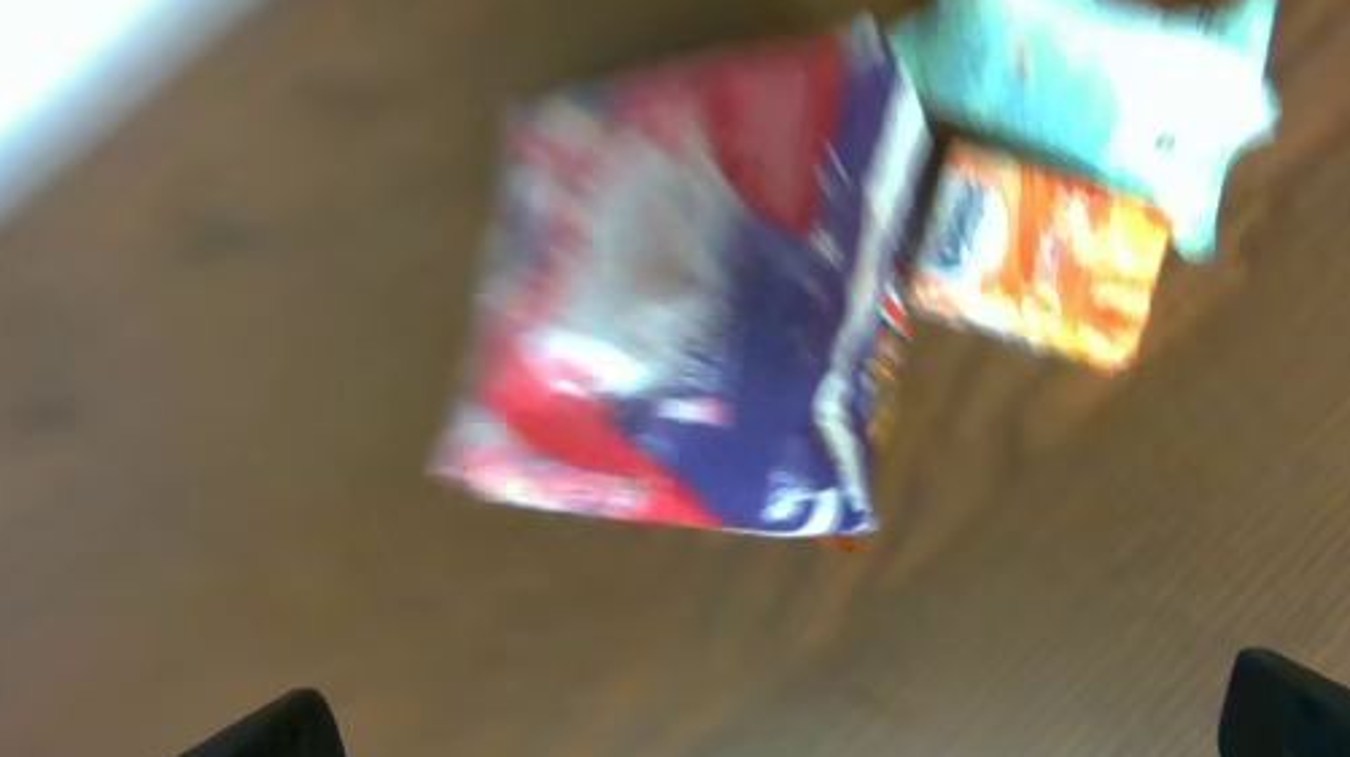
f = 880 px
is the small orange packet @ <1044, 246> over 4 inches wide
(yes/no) No.
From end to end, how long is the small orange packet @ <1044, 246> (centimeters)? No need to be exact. Best guess, 8 centimeters.
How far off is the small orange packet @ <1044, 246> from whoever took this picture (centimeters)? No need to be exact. Close to 30 centimeters.
